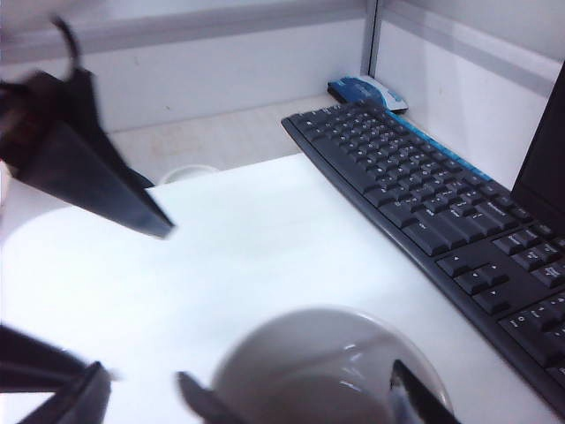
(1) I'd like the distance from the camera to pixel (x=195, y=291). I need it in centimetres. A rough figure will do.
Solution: Pixel (x=195, y=291) sits about 33 centimetres away.
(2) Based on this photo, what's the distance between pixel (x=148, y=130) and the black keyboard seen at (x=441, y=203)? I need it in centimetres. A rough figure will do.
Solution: Approximately 48 centimetres.
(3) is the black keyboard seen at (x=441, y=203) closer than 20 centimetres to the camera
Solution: no
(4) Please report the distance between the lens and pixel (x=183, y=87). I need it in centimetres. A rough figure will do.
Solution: That's 65 centimetres.
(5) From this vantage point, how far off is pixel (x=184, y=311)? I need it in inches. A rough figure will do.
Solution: 12 inches from the camera.
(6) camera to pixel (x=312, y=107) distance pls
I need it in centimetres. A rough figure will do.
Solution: It's about 71 centimetres away.
